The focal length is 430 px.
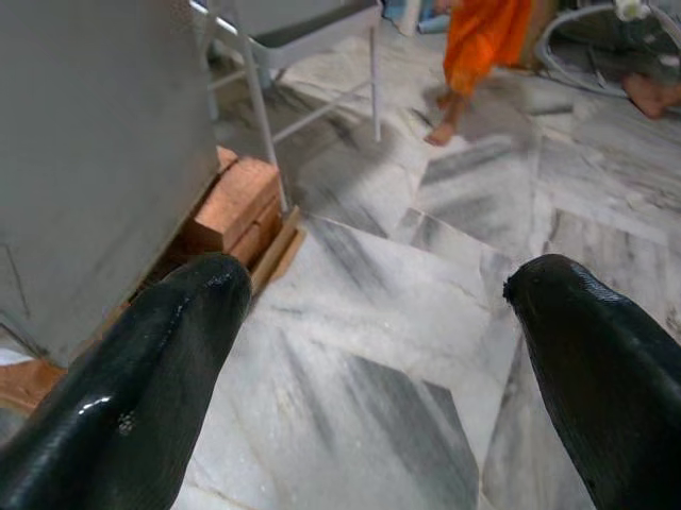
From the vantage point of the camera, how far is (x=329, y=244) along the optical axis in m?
1.038

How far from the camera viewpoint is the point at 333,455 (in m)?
0.763

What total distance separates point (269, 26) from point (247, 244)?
437 mm

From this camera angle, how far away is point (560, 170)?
1.314 meters

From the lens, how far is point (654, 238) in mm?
1178

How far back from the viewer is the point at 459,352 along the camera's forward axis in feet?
2.965

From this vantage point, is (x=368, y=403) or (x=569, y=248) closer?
(x=368, y=403)

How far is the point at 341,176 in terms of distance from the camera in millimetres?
1188

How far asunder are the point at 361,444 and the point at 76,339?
0.502 metres

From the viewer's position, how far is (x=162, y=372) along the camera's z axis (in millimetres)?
62

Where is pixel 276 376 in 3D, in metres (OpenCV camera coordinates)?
(-0.128, 0.246, 0.835)

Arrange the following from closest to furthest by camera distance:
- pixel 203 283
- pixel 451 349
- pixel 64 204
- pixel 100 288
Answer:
pixel 203 283, pixel 64 204, pixel 100 288, pixel 451 349

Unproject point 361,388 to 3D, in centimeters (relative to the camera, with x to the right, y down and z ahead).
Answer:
(3.8, 27.0, 83.9)

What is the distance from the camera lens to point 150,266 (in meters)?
0.692

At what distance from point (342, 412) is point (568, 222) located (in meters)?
0.823

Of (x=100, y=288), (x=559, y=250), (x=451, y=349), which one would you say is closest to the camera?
(x=100, y=288)

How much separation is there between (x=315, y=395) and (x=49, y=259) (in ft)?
1.691

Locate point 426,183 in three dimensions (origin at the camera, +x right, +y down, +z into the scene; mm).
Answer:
(238, -191, 1210)

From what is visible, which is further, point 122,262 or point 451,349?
point 451,349

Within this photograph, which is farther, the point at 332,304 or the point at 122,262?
the point at 332,304

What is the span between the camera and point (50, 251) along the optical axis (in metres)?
0.485

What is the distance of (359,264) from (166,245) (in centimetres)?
44.7

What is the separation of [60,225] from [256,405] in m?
0.474
